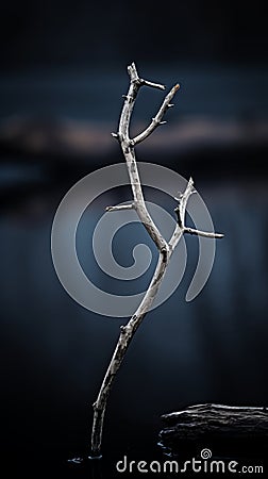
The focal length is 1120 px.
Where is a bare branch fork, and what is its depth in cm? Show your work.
Pixel: (151, 232)
Edge pixels: (100, 456), (157, 85)
Size in the image = √((157 - 100)² + (456 - 85)²) = 375 px
Actual size ≈ 58.0 cm
Depth = focal length × actual size / size in the image = 1120 × 58.0 / 375 = 173.2 cm
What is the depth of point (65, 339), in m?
2.263
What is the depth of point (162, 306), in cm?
228.8
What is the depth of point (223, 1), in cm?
237.3
